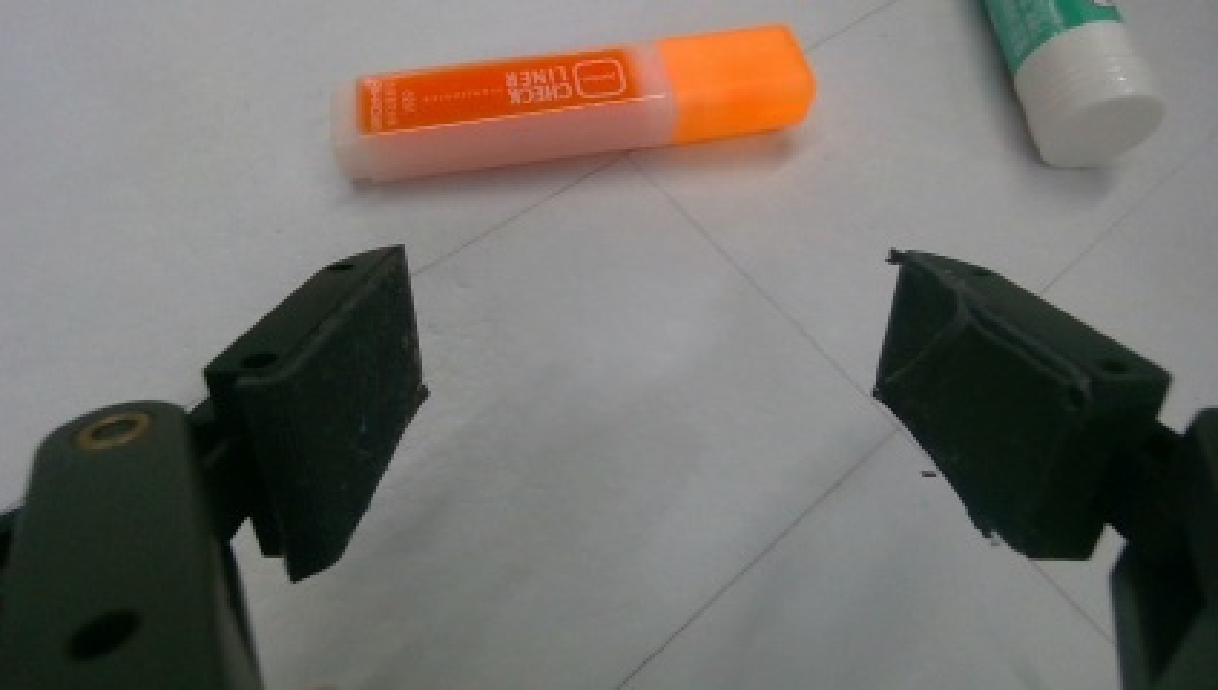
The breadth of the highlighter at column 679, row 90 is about 2.4cm.
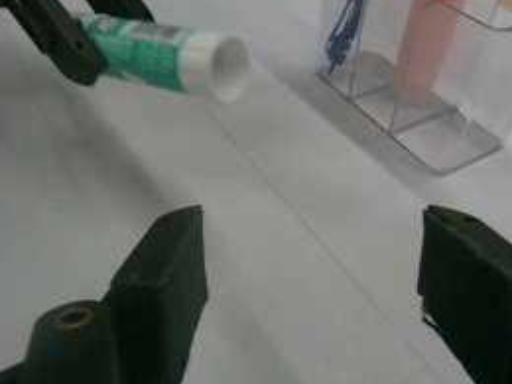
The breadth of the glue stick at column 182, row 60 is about 2.3cm.
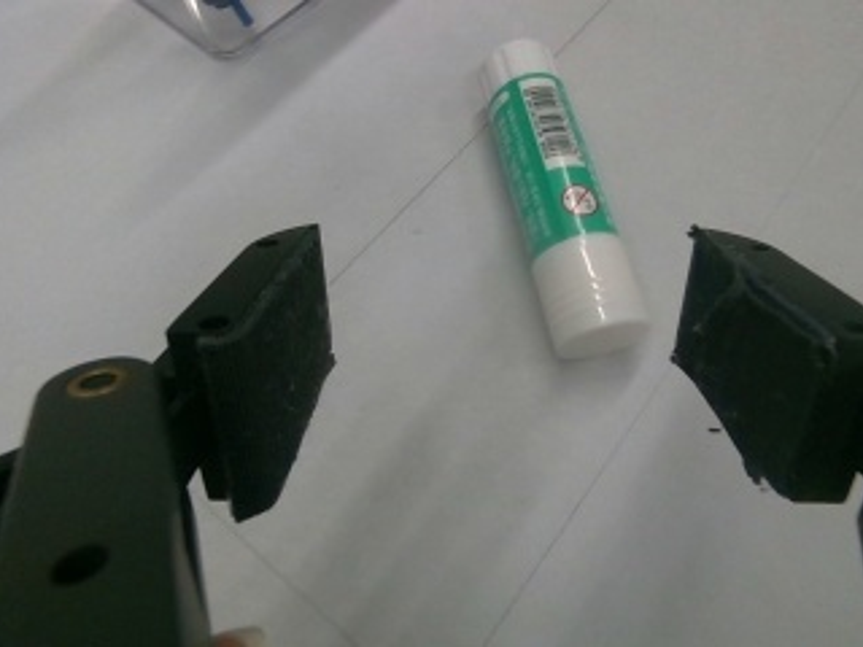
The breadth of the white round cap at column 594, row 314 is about 2.5cm.
